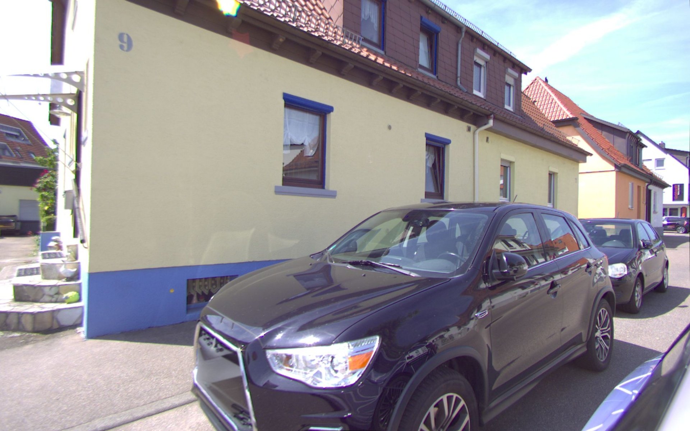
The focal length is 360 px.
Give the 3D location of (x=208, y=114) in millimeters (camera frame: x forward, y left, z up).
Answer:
(4636, 1709, 1214)

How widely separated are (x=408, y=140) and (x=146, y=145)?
4772 mm

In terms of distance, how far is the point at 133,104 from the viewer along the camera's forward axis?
13.3ft

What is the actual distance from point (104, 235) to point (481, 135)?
8.34 metres

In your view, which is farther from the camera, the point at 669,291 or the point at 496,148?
the point at 496,148

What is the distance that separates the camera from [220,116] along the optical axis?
15.5ft

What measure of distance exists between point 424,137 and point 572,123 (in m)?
16.2

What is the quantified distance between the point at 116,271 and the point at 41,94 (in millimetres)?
3479

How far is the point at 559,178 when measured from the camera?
12.7 m

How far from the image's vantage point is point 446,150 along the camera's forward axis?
27.1 feet

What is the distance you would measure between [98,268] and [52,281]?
3.46 feet

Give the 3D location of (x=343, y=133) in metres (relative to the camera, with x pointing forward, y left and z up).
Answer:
(6.12, -0.05, 1.28)

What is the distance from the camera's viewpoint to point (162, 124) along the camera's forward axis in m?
4.27

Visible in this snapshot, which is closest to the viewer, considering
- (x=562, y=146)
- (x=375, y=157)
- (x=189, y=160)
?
(x=189, y=160)

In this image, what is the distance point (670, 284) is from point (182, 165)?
30.6 feet

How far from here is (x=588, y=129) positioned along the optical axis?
1857cm

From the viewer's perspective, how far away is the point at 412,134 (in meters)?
7.27

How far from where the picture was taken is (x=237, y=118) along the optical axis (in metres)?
4.87

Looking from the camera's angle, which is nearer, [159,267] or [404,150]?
[159,267]

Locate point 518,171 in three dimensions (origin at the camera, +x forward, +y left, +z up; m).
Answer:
(11.00, -5.50, 1.19)

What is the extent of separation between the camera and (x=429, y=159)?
325 inches

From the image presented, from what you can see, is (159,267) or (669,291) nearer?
(159,267)

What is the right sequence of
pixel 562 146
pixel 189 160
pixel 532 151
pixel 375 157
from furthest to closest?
pixel 562 146
pixel 532 151
pixel 375 157
pixel 189 160
